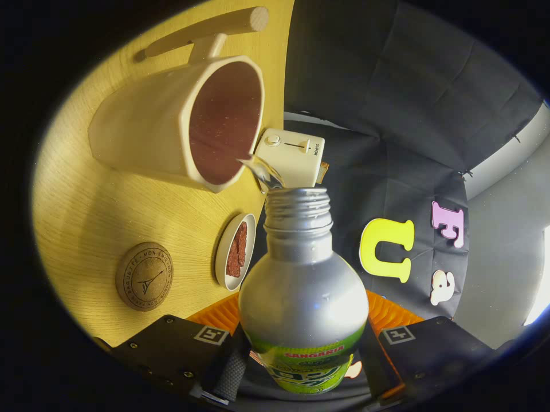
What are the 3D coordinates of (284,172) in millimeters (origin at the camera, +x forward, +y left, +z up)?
(421, -20, 88)

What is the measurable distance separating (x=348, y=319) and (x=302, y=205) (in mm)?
63

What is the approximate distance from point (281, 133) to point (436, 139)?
3.259 feet

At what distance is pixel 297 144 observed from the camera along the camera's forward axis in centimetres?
41.6

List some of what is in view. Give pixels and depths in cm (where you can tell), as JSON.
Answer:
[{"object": "cup", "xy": [177, 126]}, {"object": "bottle", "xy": [303, 286], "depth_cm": 7.1}, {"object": "wooden counter", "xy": [86, 212]}]

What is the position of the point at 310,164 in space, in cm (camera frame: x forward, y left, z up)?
(40.1, -7.7, 10.6)

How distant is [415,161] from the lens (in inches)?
33.70

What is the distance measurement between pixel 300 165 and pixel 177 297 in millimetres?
368

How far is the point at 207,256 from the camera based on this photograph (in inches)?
11.27

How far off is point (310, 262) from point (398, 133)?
1109 millimetres

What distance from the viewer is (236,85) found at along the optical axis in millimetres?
78

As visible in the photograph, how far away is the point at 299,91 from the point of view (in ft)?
2.514

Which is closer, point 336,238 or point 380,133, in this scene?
point 336,238

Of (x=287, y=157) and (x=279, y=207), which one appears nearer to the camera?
(x=279, y=207)

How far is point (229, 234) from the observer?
1.051 ft

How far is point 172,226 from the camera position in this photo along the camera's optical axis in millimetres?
188

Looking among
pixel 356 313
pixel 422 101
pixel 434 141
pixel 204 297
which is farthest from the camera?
pixel 434 141

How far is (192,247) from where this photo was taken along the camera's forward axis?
235 mm
